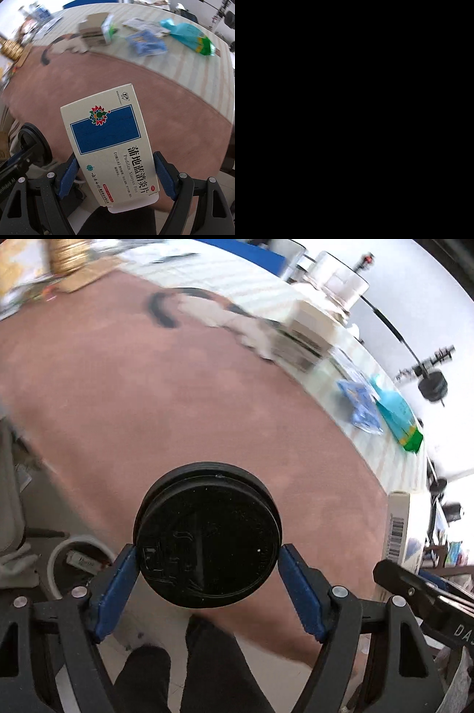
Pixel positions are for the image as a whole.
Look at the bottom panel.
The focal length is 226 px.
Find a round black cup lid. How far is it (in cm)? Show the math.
Position in the image: (206, 534)
Edge pixels: (133, 543), (281, 526)
Apparent size = √((281 − 133)² + (543 − 526)²) = 149 px
Real size ≈ 7.5 cm
Depth = focal length × real size / apparent size = 226 × 7.5 / 149 = 11.4 cm
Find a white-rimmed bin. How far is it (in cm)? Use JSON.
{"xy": [75, 563], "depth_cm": 58.2}
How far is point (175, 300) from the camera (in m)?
0.282
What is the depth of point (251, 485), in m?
0.110
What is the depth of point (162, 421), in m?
0.226
